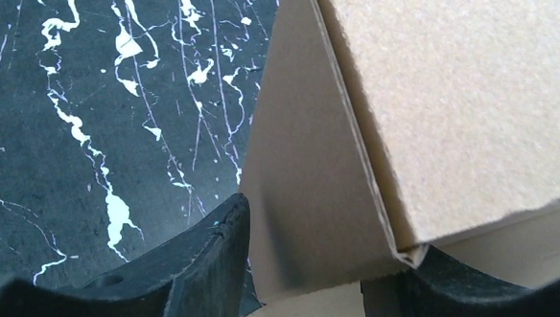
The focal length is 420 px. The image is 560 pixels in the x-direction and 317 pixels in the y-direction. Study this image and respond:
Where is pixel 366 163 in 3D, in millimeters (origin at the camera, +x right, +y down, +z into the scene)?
(16, 1, 74)

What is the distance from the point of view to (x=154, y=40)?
0.886 ft

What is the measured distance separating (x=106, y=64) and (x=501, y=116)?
0.784 ft

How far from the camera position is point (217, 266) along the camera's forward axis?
0.103 m

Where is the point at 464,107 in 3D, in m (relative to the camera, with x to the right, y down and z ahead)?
(0.034, -0.009, 0.075)

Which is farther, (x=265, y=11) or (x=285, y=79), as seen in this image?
(x=265, y=11)

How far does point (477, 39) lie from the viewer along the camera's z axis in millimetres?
81

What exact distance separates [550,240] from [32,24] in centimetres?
36.0

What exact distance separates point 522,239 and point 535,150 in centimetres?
23.1

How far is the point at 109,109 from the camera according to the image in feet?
0.810

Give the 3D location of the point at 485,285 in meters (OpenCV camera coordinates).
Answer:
(0.036, 0.023, 0.071)

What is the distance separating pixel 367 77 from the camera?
0.247 feet

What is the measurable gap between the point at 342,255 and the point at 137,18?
23.8cm

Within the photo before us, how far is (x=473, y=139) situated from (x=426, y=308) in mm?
31

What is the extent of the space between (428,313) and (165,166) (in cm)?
20.0

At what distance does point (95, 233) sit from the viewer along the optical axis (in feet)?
0.724

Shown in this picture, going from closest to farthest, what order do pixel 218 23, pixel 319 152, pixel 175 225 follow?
pixel 319 152
pixel 175 225
pixel 218 23

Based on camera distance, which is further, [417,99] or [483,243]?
[483,243]

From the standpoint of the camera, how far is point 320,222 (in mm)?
101

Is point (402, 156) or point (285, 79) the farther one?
point (285, 79)

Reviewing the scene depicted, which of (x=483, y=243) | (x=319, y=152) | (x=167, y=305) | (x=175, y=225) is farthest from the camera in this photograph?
(x=483, y=243)

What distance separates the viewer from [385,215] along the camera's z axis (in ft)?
0.234

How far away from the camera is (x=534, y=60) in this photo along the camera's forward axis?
0.263ft
